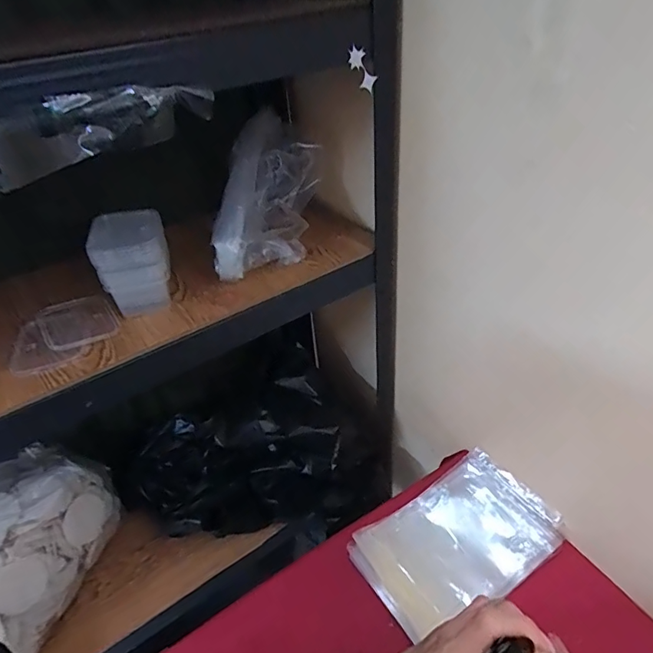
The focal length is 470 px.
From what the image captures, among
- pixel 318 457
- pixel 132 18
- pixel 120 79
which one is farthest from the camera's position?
pixel 318 457

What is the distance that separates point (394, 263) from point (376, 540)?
0.394m

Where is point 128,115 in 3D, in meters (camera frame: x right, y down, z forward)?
(-0.170, -0.181, 0.401)

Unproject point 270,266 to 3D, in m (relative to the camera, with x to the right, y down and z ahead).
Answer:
(-0.078, -0.083, 0.650)

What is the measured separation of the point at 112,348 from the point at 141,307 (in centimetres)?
6.9

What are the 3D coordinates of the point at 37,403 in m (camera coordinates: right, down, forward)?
(-0.303, 0.081, 0.490)

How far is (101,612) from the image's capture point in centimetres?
80.2

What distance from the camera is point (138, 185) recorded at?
0.556 metres

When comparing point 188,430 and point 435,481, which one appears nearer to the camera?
point 435,481

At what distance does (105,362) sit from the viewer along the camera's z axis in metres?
0.524

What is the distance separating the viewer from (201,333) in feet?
1.852

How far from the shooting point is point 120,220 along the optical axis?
61.7cm

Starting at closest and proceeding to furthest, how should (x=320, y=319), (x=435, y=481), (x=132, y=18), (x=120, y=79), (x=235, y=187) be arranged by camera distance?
1. (x=120, y=79)
2. (x=132, y=18)
3. (x=235, y=187)
4. (x=435, y=481)
5. (x=320, y=319)

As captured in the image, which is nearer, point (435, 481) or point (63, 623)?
point (435, 481)

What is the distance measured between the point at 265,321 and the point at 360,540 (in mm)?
317

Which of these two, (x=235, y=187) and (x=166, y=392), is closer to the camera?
(x=235, y=187)

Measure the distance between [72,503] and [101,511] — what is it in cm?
5.6

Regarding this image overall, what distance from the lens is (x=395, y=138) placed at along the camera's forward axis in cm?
59.6

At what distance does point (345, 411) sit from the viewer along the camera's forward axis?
90.8cm

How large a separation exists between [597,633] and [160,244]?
68.2 centimetres

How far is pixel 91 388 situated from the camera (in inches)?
20.49

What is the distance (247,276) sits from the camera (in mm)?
637

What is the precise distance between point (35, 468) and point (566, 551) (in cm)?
83.4
